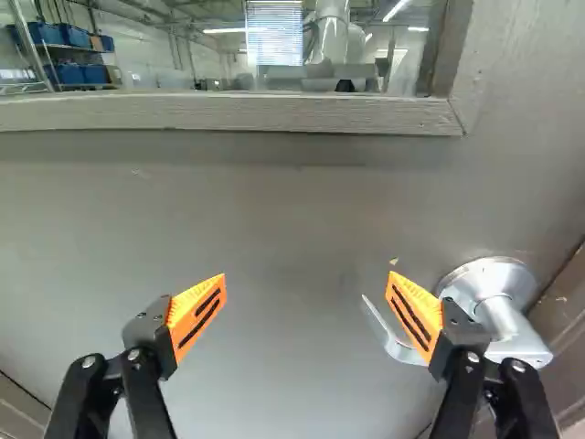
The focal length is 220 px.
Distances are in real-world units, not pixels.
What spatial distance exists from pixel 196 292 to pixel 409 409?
0.399 m

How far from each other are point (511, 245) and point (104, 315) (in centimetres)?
48.9

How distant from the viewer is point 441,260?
20.7 cm

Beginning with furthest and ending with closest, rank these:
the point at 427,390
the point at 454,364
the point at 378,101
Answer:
the point at 427,390, the point at 378,101, the point at 454,364

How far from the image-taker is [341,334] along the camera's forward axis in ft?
0.890

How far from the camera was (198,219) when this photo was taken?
0.213m

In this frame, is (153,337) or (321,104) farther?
(321,104)

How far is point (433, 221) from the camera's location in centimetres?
19.0

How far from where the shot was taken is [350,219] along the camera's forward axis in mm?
196

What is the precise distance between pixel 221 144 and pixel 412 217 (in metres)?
0.174

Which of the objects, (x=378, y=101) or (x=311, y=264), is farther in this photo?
(x=311, y=264)

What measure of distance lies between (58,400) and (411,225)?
0.777 feet

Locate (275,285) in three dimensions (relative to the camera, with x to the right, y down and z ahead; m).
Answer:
(-0.028, 0.064, 0.242)

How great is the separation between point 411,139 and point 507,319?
17.0cm

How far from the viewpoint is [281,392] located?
1.156 ft

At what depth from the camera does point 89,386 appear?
89 mm

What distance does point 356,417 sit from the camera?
1.218ft

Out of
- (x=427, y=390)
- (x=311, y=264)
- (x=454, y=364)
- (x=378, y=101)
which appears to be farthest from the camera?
(x=427, y=390)

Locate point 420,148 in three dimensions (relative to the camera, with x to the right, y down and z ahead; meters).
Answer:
(0.092, -0.060, 0.166)

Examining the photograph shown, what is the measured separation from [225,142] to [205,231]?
0.091m

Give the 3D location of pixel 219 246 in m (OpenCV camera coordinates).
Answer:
(-0.083, 0.019, 0.224)

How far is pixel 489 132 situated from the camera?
156 mm

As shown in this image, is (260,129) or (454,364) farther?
(260,129)
